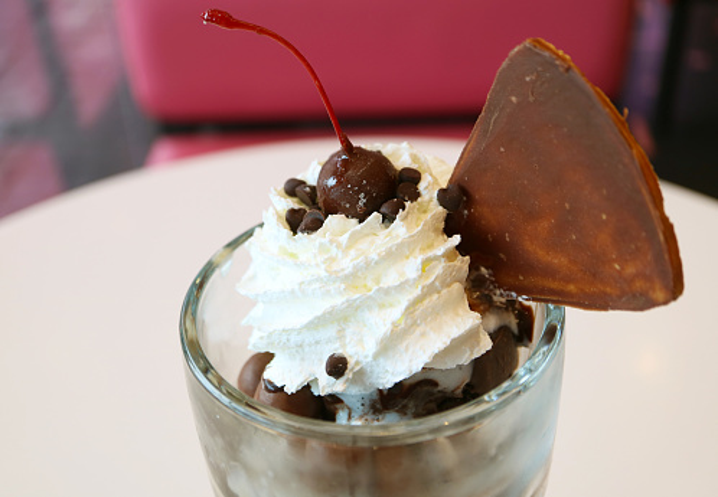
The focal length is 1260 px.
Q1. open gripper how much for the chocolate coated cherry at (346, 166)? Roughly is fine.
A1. 2 centimetres

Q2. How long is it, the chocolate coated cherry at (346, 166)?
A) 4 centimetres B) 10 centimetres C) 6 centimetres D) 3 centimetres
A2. C

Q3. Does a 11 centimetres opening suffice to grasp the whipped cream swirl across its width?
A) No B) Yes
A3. B

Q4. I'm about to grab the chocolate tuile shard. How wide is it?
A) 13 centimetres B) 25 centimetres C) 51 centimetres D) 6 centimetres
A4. D

